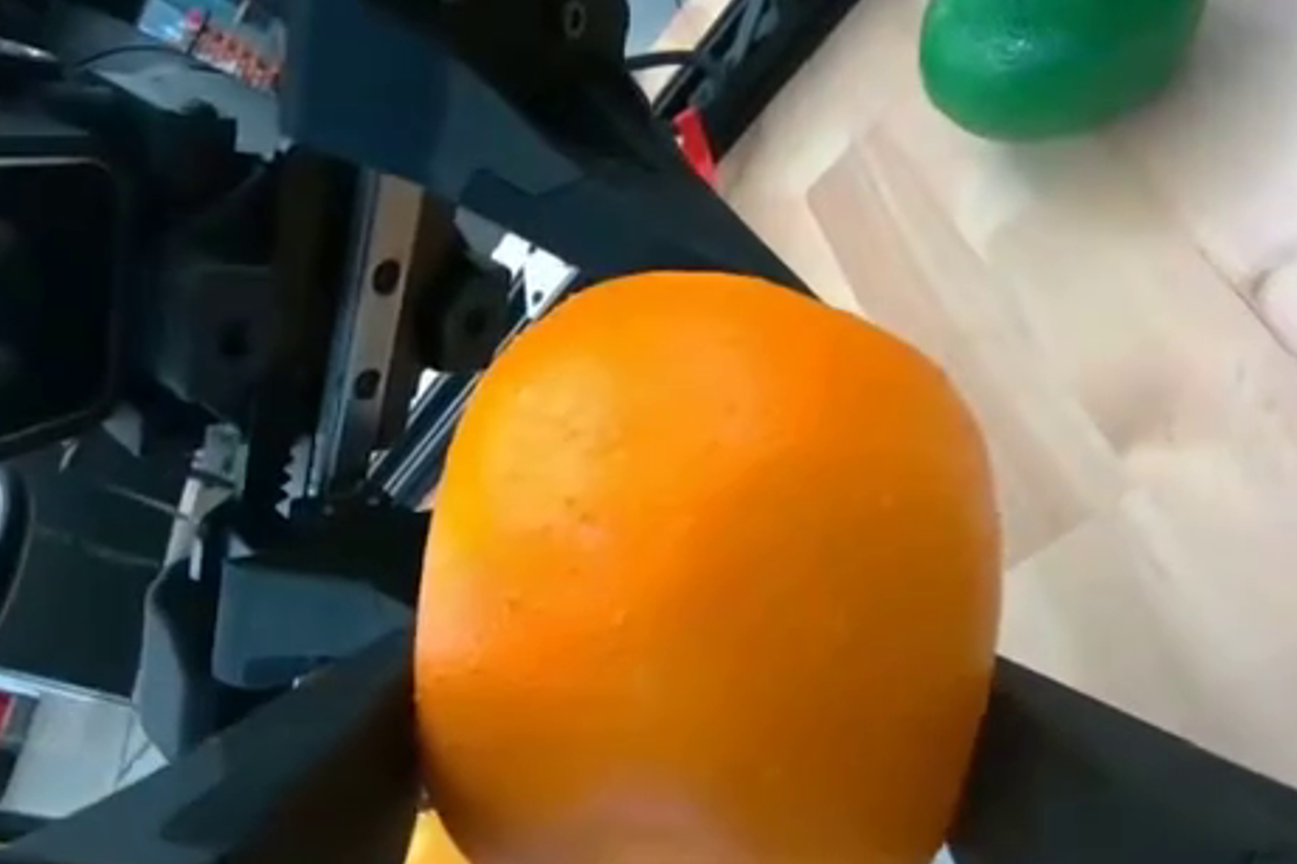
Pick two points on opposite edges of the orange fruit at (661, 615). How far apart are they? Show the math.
Real size ~ 5.6 cm
Edges: (426, 576), (989, 670)
Apparent size = sqrt((989 - 426)**2 + (670 - 576)**2) = 571 px
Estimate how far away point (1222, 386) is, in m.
0.234
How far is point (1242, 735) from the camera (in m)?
0.203
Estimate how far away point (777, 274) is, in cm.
11.6
